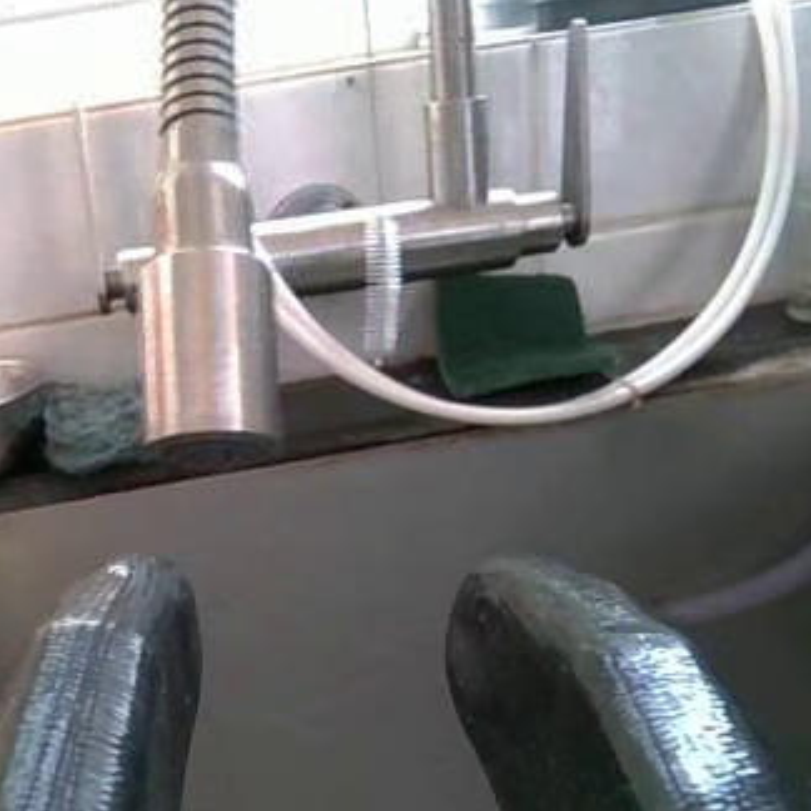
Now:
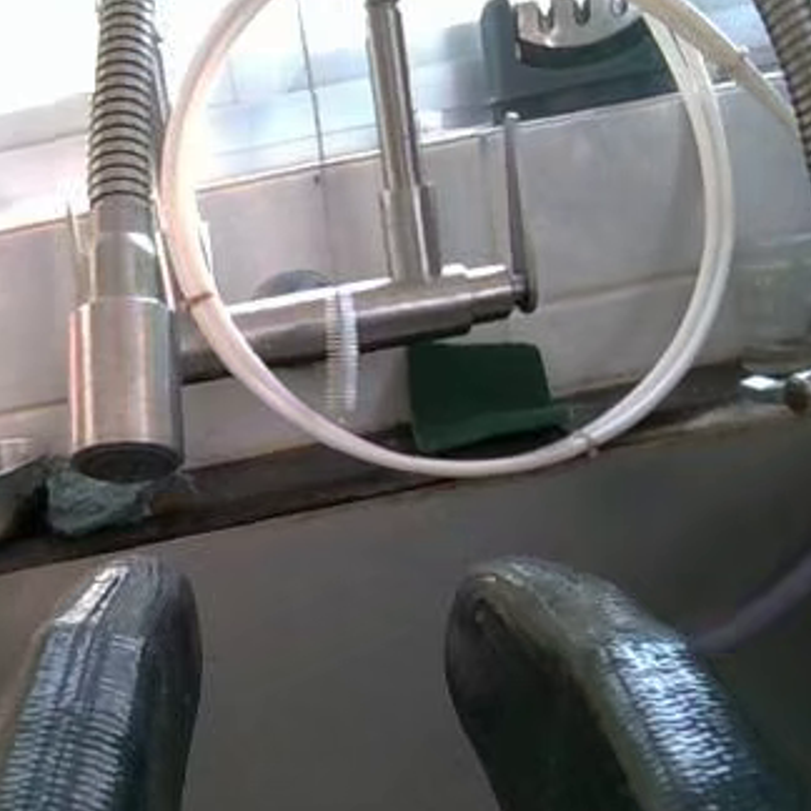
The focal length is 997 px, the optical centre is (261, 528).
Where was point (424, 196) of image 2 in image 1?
[475, 110]
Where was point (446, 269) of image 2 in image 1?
[493, 193]
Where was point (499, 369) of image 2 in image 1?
[536, 305]
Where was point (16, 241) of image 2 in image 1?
[10, 136]
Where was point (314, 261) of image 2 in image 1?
[339, 175]
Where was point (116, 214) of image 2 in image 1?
[198, 138]
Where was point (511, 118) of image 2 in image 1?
[578, 25]
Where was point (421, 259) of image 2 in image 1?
[468, 181]
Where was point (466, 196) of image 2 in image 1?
[512, 109]
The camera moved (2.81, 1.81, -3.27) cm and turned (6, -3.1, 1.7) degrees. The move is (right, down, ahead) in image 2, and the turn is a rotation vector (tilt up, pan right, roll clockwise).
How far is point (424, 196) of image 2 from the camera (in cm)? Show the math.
Match in image 1: (475, 110)
Lens distortion: small
Corrected for the turn = (475, 110) rotated by (-6, 3.1, -1.7) degrees = (512, 217)
Disparity in x = 512 - 424 = 88 px
Pixels from centre = 512 - 261 = 251 px
Depth = (focal length × move right - pixels from centre × move ahead) / disparity = (997 × 2.81 - 251 × (-3.27)) / 88 = (2801.57 - (-820.77)) / 88 = 3622.34 / 88 = 41.2 cm
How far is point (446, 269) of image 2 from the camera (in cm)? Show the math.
Match in image 1: (493, 193)
Lens distortion: small
Corrected for the turn = (493, 193) rotated by (-6, 3.1, -1.7) degrees = (535, 295)
Disparity in x = 535 - 446 = 89 px
Pixels from centre = 535 - 261 = 274 px
Depth = (focal length × move right - pixels from centre × move ahead) / disparity = (997 × 2.81 - 274 × (-3.27)) / 89 = (2801.57 - (-895.98)) / 89 = 3697.55 / 89 = 41.5 cm
